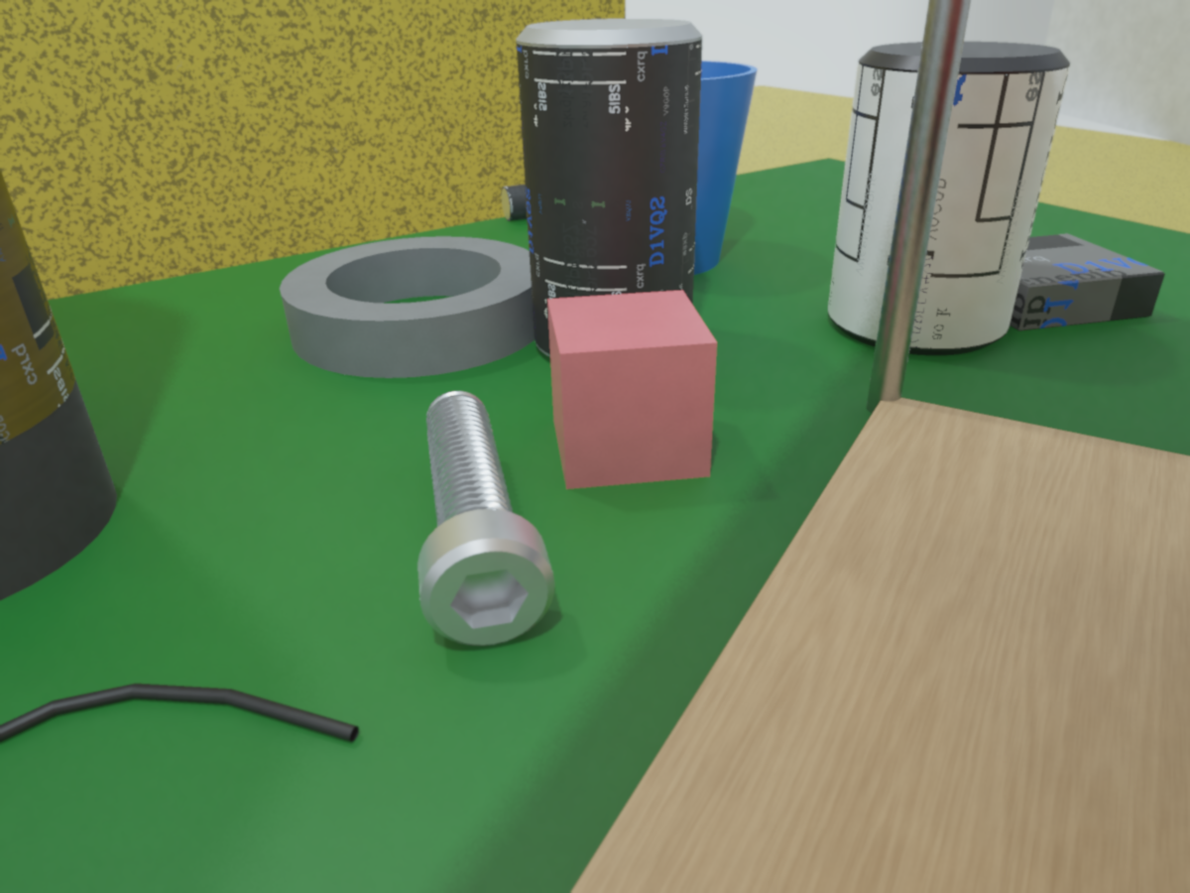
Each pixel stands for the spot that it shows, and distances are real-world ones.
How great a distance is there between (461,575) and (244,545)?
87 millimetres

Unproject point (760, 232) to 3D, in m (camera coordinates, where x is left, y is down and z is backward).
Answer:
(-0.098, -0.126, -0.501)

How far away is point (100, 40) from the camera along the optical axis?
0.64m

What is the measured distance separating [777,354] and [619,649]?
18.3 centimetres

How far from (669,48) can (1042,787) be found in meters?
0.24

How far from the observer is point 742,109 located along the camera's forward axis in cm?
40.0

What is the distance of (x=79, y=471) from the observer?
0.24 m

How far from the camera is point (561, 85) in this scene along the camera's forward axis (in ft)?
0.93

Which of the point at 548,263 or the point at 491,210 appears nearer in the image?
the point at 548,263

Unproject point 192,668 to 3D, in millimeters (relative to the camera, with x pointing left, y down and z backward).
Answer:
(94, 52, -198)

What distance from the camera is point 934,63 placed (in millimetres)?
243

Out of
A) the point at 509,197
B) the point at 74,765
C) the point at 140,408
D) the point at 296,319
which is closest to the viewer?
the point at 74,765

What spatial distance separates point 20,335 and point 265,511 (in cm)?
7.8

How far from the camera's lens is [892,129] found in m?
0.31

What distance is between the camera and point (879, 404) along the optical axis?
294 mm

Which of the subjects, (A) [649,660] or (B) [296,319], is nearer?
(A) [649,660]

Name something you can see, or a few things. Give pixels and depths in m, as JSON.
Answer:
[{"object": "can", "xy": [969, 197], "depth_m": 0.307}]

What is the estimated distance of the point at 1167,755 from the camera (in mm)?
164
